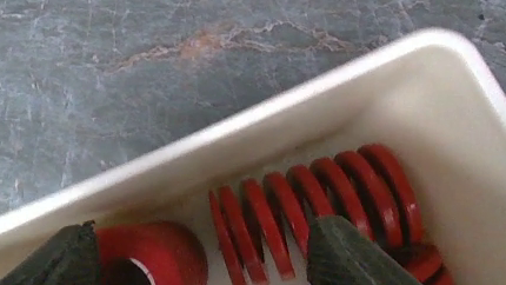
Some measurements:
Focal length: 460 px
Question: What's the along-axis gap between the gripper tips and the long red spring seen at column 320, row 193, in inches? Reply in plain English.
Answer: Only counting the approach direction, the long red spring seen at column 320, row 193 is forward of the fingertip plane by 1.1 inches.

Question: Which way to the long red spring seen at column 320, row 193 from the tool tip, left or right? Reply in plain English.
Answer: Horizontally, the long red spring seen at column 320, row 193 is offset from the gripper to the right.

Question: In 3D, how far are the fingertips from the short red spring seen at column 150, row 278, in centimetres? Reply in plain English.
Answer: The short red spring seen at column 150, row 278 is located 1.1 centimetres from the end effector's fingertips.

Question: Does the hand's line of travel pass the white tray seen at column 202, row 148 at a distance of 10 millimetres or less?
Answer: no

